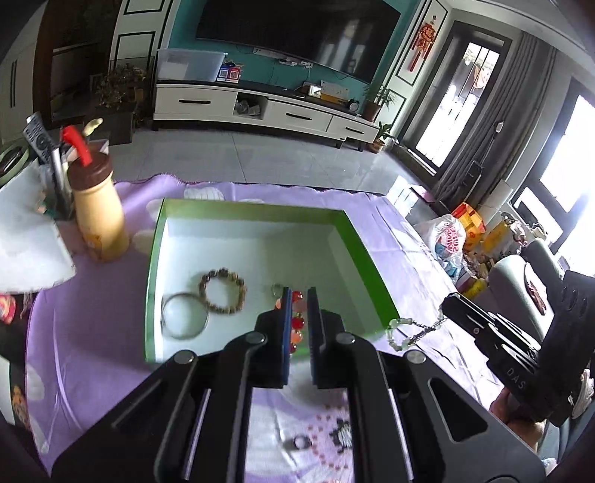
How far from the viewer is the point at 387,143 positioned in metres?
2.56

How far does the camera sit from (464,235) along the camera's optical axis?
1001mm

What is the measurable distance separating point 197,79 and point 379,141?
6.596 ft

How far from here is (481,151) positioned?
1.49 m

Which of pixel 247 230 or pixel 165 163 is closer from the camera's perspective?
pixel 247 230

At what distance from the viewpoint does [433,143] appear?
237.5cm

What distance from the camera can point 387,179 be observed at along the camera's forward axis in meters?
2.00

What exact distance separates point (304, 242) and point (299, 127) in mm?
1665

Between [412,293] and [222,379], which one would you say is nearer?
[222,379]

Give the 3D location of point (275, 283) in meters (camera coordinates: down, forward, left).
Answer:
(0.059, 0.317, 0.031)

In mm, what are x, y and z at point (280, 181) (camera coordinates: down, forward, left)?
(-360, 1352, 103)

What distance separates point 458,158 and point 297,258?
2323 mm

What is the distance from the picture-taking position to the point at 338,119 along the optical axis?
1.81 metres

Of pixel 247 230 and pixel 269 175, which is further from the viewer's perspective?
pixel 269 175

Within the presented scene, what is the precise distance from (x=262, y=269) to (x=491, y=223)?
2090mm

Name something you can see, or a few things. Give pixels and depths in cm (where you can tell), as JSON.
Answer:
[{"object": "silver bangle", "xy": [184, 315]}, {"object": "brown bead bracelet", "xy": [222, 285]}, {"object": "tan bottle", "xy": [97, 211]}, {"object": "red bead bracelet", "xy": [297, 322]}, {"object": "ring", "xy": [298, 443]}, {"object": "green box", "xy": [373, 268], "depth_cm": 29.8}]

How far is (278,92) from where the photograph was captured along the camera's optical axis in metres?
1.50

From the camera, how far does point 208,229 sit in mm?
317
